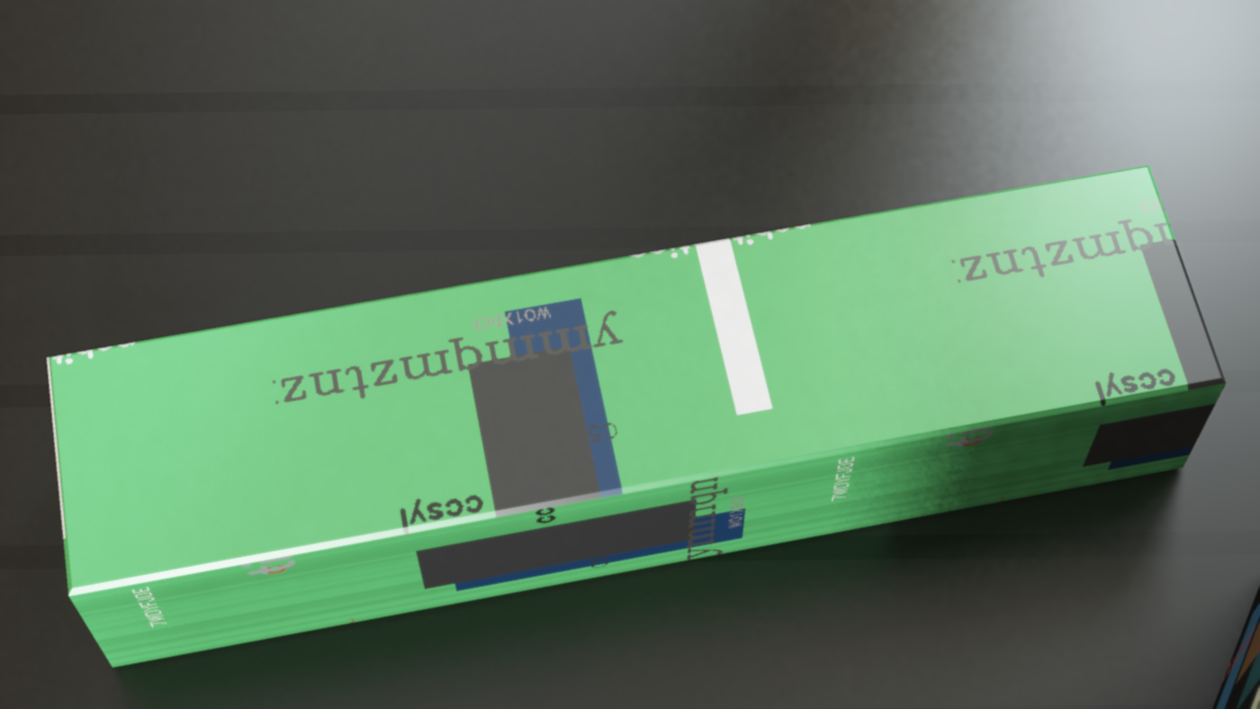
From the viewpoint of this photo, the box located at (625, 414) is 15.2 inches away.
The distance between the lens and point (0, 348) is 17.1 inches.
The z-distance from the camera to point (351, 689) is 15.9 inches.
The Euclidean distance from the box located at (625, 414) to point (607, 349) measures 0.5 inches.
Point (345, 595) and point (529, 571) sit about 1.3 inches from each other.
